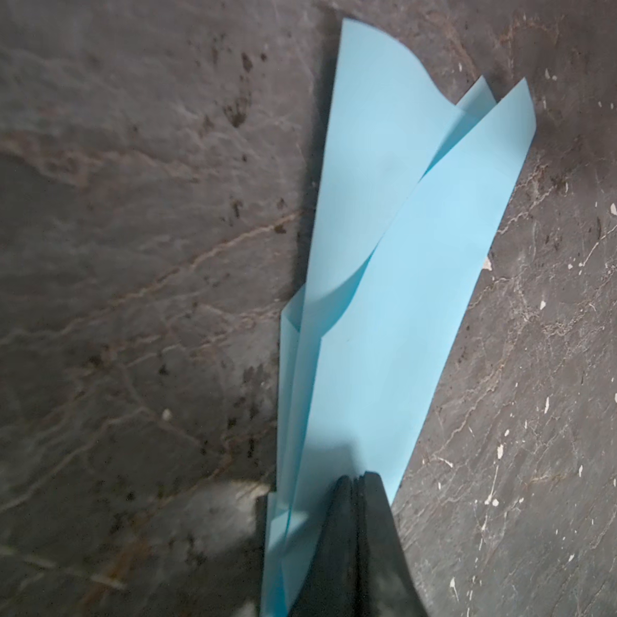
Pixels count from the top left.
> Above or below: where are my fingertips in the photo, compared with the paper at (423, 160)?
In the photo, the fingertips are below the paper at (423, 160).
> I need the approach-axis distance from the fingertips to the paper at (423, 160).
43 mm more.
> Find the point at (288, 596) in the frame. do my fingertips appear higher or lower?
In the frame, the fingertips appear higher than the point at (288, 596).
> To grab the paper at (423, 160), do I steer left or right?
Right for the paper at (423, 160).
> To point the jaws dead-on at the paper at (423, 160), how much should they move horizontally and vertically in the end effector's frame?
Move the gripper 20 mm right and 75 mm up.
